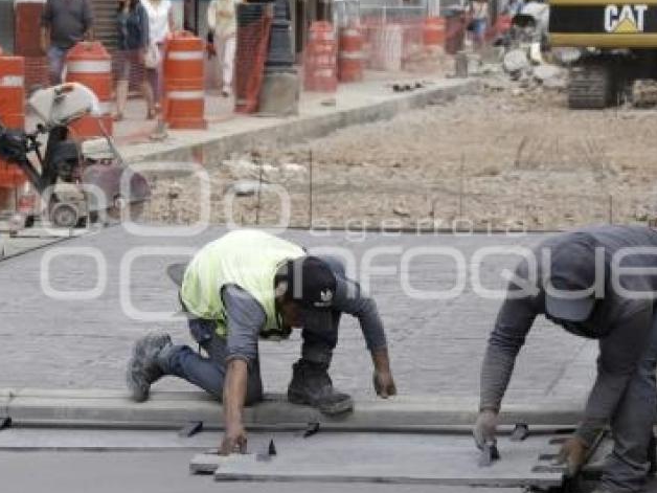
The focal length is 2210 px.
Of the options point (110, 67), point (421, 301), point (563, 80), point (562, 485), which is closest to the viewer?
point (562, 485)

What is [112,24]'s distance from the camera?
3525 cm

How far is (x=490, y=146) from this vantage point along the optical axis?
2705cm

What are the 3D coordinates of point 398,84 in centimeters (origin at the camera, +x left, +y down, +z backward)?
(-128, -299, -4074)

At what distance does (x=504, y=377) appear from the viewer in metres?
8.49

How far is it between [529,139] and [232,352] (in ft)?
63.6

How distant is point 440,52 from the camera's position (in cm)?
5229

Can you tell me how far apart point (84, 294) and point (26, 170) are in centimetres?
377

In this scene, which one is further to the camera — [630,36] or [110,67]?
[630,36]

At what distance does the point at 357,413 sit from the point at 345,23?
145ft

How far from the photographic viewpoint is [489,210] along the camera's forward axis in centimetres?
1910

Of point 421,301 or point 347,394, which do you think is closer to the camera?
point 347,394

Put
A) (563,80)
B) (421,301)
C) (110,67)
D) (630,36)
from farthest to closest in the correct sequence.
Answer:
(563,80) → (630,36) → (110,67) → (421,301)

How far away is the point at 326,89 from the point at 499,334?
30.0 m

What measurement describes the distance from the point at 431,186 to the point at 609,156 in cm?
411

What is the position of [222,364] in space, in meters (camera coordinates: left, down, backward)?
(0.45, 0.50, -9.43)

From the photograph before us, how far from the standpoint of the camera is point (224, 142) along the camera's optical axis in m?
25.0

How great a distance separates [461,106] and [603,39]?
4010 millimetres

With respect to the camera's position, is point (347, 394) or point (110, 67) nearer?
point (347, 394)

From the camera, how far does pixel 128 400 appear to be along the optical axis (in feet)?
31.6

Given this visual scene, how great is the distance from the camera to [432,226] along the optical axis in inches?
683

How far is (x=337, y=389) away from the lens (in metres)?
10.2

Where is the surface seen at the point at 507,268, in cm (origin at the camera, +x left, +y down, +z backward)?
(-121, 15, -1485)
